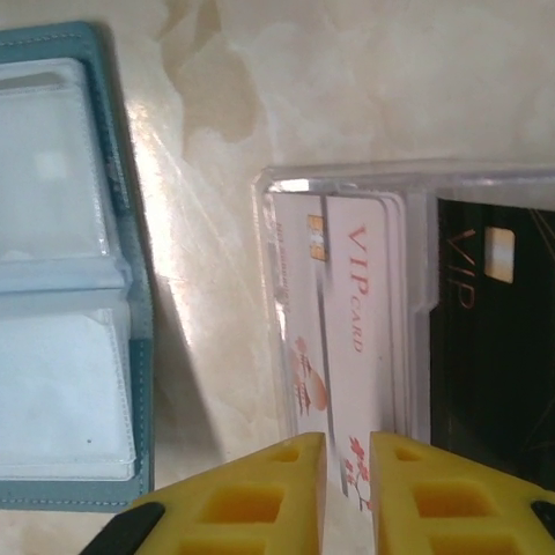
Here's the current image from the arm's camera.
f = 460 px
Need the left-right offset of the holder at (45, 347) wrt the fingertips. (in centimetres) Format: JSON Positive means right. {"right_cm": -9.9}
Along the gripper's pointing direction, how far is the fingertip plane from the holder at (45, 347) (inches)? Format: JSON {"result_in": 2.2}
